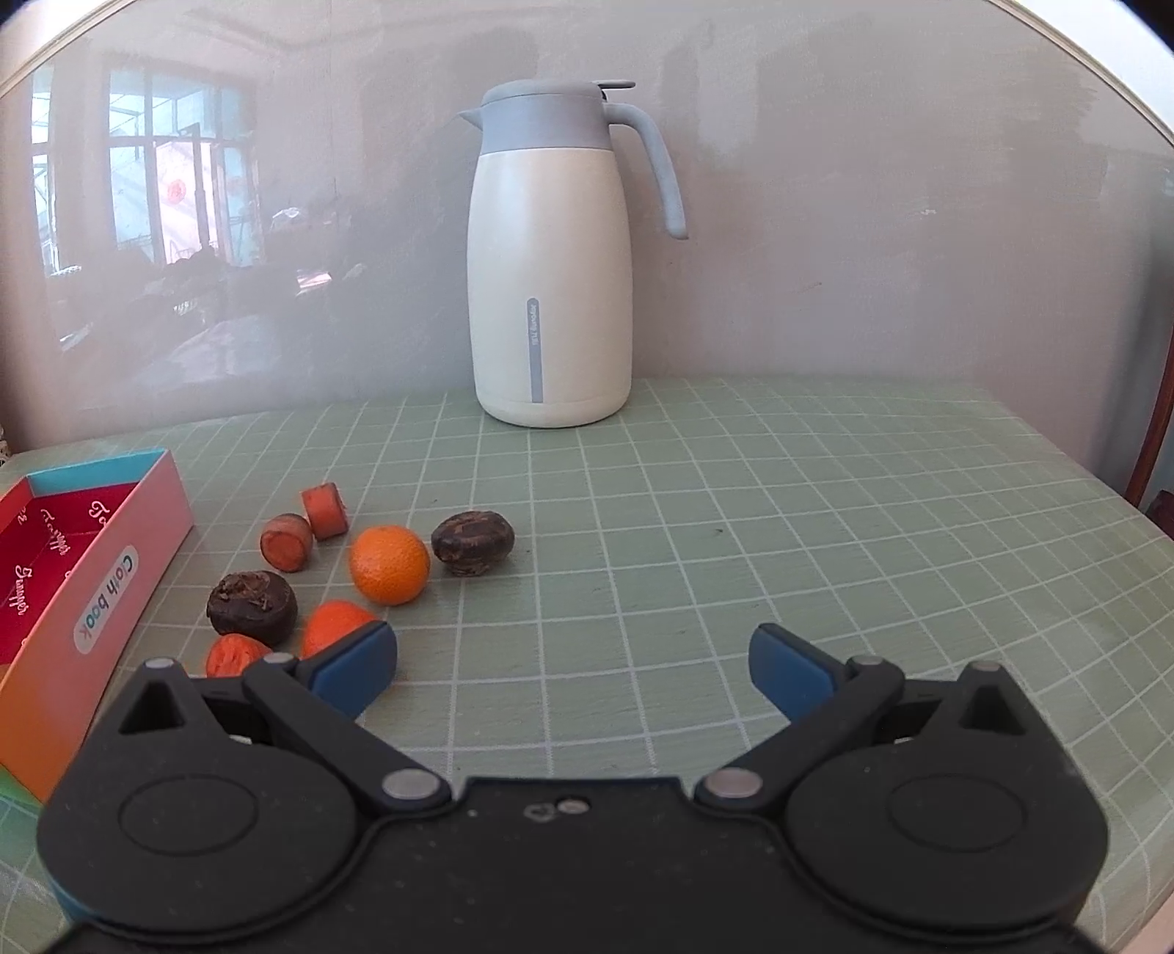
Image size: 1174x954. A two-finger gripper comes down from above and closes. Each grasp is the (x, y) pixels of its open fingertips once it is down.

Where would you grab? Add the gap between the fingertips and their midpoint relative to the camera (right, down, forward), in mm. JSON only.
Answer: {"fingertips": [[345, 584], [448, 579]], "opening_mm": 54, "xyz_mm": [-88, 41, 256]}

